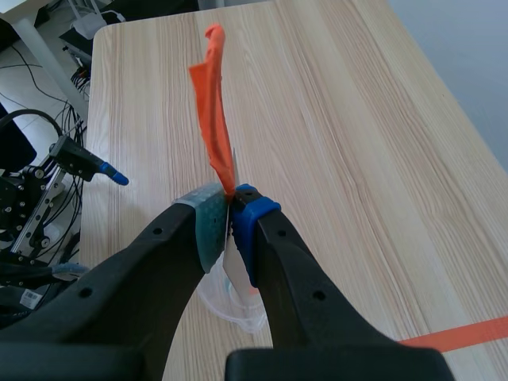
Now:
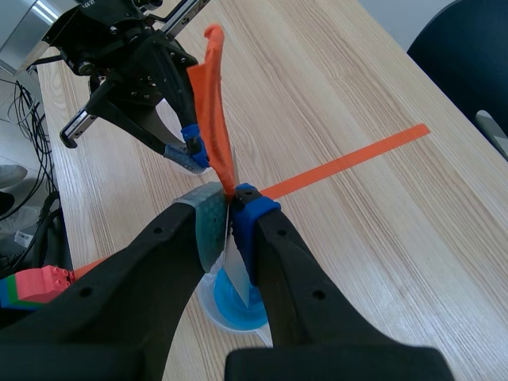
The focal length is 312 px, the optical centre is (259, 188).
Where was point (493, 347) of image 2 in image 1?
out of view
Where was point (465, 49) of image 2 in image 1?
out of view
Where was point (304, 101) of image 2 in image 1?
[388, 239]
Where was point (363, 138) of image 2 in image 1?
[460, 312]
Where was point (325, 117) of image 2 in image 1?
[412, 268]
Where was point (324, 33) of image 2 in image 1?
[420, 150]
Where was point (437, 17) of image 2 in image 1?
out of view
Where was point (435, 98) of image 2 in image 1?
out of view
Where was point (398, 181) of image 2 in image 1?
out of view
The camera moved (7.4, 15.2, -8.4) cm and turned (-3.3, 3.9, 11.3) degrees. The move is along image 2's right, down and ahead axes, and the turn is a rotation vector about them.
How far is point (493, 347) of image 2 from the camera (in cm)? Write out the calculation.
In image 1: out of view, so can't triangulate
Depth ≈ 34.4 cm
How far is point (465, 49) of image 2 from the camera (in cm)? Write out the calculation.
In image 1: out of view, so can't triangulate
Depth ≈ 51.3 cm
